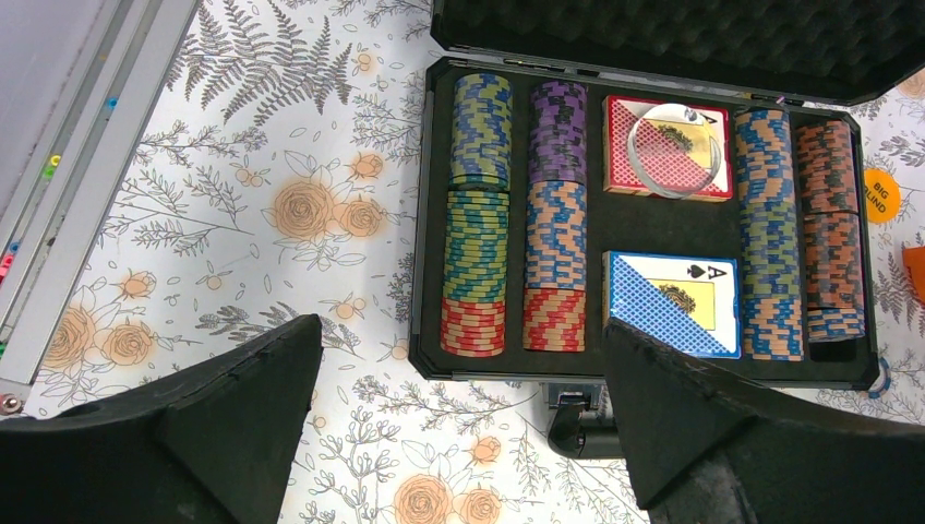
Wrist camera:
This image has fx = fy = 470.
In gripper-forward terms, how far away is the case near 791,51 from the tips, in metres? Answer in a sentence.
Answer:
The case near 791,51 lies ahead of the gripper tips, along the gripper axis, by 0.245 m.
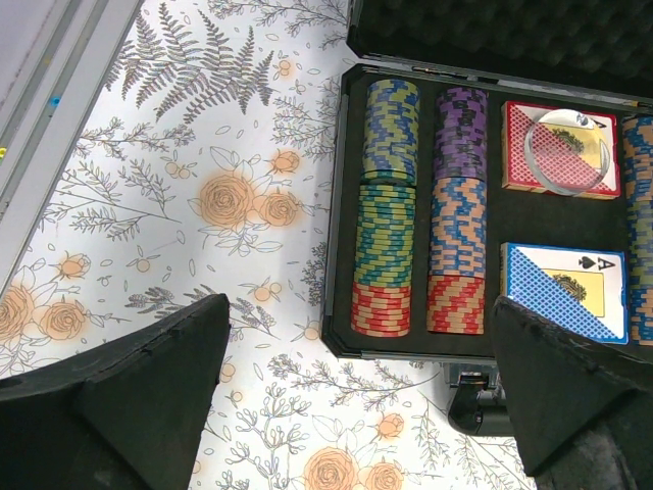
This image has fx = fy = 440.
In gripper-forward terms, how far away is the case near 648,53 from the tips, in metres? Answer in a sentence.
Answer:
The case near 648,53 lies ahead of the gripper tips, along the gripper axis, by 0.241 m.
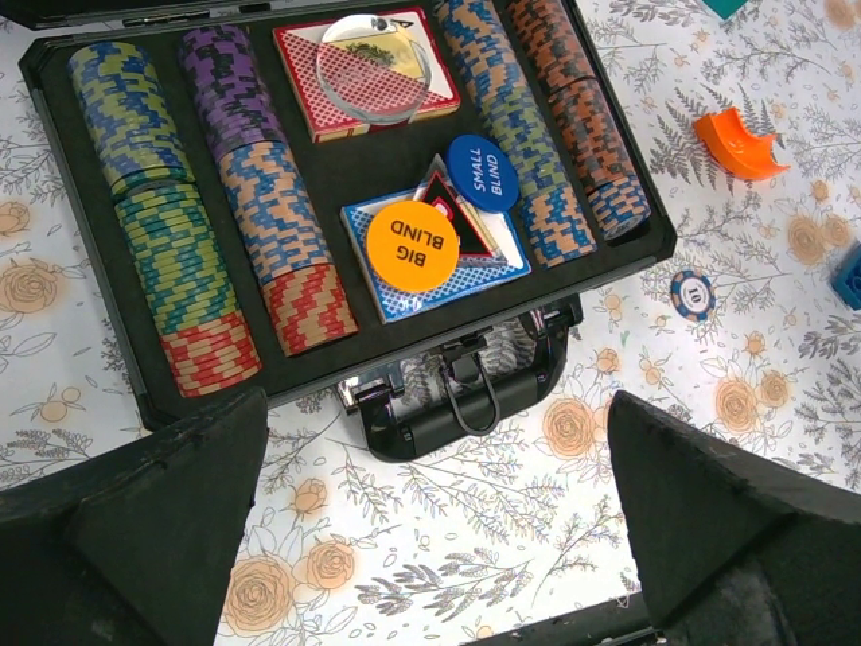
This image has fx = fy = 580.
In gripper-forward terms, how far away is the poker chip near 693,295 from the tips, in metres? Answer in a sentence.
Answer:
The poker chip near 693,295 lies ahead of the gripper tips, along the gripper axis, by 0.222 m.
